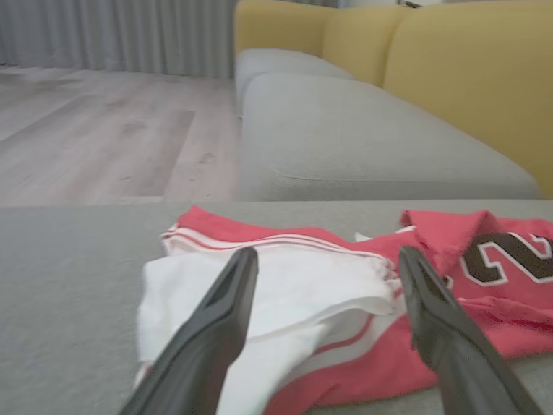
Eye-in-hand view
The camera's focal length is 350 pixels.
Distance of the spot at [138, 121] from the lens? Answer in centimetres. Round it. 199 cm
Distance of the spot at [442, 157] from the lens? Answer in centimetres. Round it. 63 cm
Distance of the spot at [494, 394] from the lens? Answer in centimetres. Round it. 5 cm
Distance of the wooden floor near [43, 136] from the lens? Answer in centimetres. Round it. 169 cm
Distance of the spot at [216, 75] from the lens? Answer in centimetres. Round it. 347 cm
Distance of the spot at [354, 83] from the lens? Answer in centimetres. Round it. 137 cm
